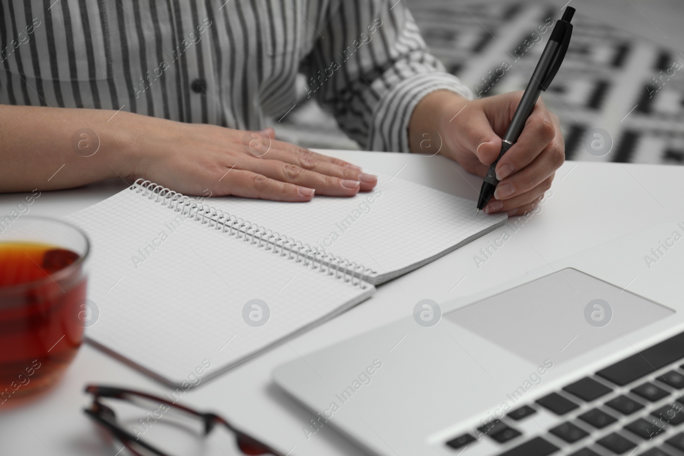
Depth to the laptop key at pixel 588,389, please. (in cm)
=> 40.1 centimeters
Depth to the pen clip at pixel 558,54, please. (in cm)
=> 57.4 centimeters
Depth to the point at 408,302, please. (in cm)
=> 47.9 centimeters
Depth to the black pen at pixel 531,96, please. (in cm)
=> 57.0 centimeters
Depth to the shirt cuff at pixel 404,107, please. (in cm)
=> 74.3 centimeters
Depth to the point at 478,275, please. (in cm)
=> 50.5 centimeters
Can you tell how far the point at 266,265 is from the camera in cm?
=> 49.5 centimeters
